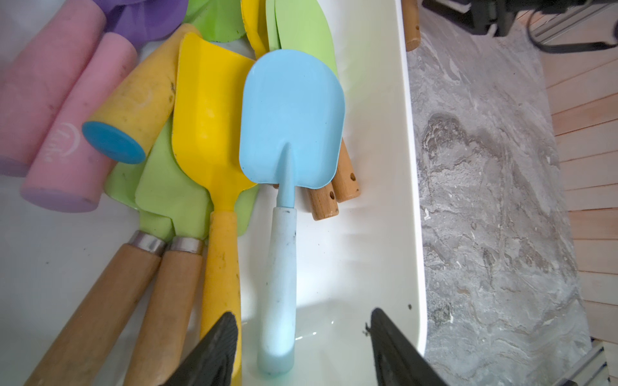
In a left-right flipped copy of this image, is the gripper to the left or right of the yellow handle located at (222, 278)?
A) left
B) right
A)
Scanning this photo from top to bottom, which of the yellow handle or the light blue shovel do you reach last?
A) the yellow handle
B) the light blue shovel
A)
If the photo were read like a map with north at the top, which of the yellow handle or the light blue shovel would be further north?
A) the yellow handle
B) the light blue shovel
B)
